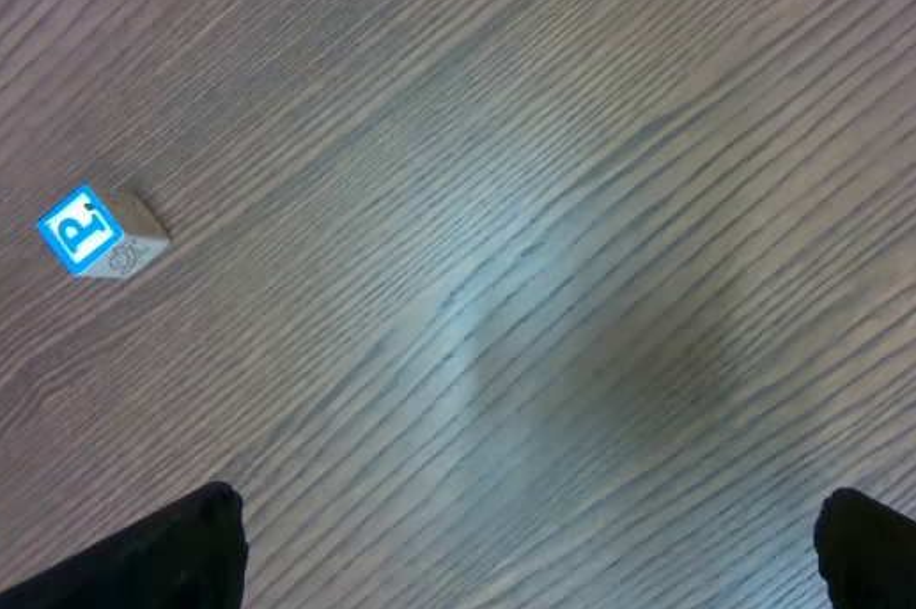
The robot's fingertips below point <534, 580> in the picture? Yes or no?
no
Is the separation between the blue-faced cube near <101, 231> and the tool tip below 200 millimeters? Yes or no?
no
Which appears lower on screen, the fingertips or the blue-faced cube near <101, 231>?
the fingertips
